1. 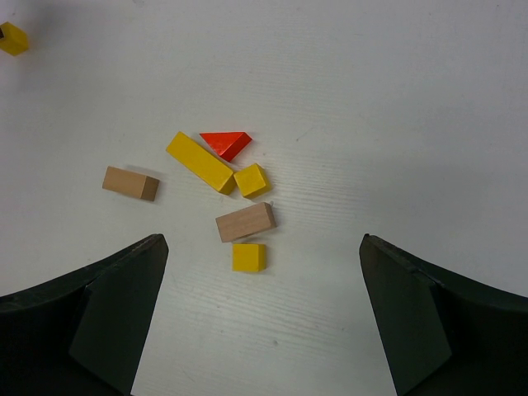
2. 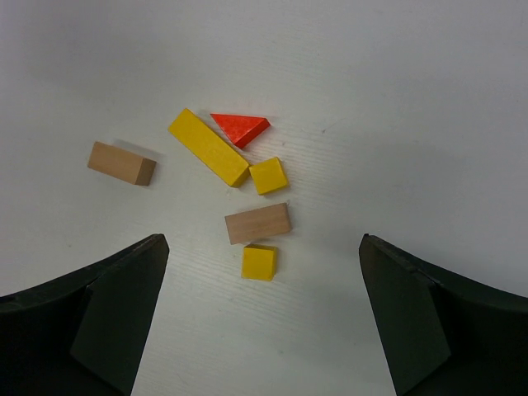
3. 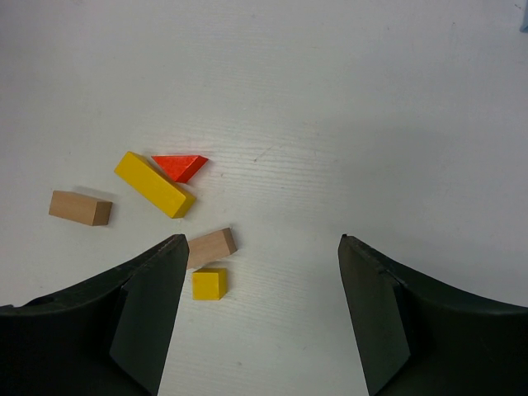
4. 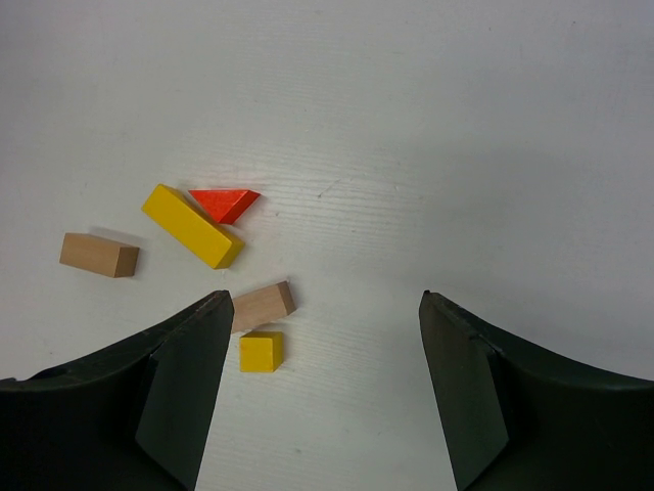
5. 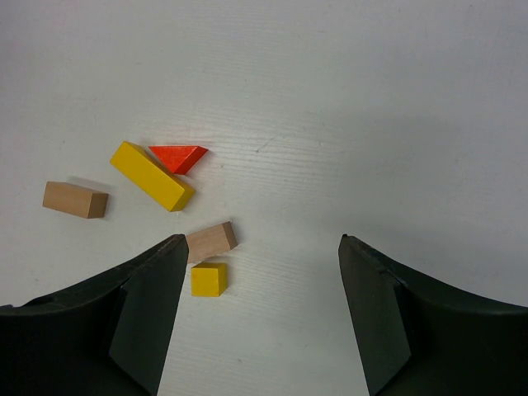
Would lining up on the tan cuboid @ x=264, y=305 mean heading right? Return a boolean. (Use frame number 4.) False
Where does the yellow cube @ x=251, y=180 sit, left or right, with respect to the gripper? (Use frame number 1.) Left
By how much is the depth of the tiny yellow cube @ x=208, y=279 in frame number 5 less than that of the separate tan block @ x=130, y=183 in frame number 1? 0.055 m
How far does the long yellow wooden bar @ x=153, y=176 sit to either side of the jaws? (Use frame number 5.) Left by 0.096 m
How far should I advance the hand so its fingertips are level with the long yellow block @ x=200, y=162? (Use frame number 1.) 0.150 m
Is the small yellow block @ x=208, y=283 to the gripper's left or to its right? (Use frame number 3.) Left
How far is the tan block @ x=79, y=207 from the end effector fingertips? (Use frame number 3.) 0.240 m
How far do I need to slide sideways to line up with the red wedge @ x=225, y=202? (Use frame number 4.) Left by 0.071 m
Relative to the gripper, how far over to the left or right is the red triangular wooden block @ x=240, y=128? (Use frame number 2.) Left by 0.018 m
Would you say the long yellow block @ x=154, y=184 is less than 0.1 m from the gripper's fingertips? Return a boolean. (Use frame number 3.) False
